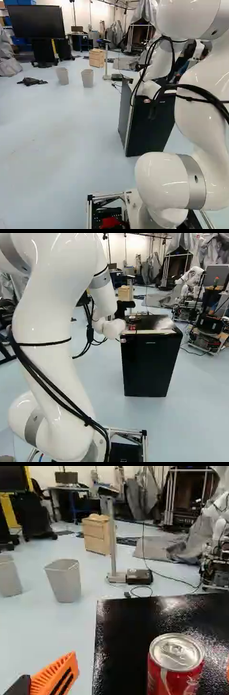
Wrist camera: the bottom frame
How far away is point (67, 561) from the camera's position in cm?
225.2

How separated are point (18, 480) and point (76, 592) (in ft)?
7.05

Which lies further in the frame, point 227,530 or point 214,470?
point 214,470

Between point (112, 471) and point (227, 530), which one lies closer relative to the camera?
point (227, 530)

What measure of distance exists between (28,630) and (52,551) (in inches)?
98.26

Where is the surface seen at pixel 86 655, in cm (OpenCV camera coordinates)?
(-21.1, 55.8, 141.1)

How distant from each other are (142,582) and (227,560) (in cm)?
105.3

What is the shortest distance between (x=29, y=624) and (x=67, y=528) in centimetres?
472.6

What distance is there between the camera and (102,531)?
355.6cm

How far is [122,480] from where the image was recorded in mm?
8262

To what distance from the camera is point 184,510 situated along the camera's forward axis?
16.771ft

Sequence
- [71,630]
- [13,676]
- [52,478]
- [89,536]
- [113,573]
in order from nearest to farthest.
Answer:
[13,676], [71,630], [113,573], [89,536], [52,478]

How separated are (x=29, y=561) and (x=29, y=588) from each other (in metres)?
1.05

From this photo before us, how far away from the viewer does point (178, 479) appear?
4852mm

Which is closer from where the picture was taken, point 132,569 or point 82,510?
point 132,569

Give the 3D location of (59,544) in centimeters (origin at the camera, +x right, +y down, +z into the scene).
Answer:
(-110.0, -72.0, 455.6)

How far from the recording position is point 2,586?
229.0 cm

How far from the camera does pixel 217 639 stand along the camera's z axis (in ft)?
1.08

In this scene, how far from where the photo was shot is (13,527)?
16.572ft

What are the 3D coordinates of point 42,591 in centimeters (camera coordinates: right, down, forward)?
(-81.3, 15.4, 244.2)

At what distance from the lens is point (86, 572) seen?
2.97m

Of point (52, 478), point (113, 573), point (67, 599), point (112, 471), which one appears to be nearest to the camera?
point (67, 599)

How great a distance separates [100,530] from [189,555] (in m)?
1.57
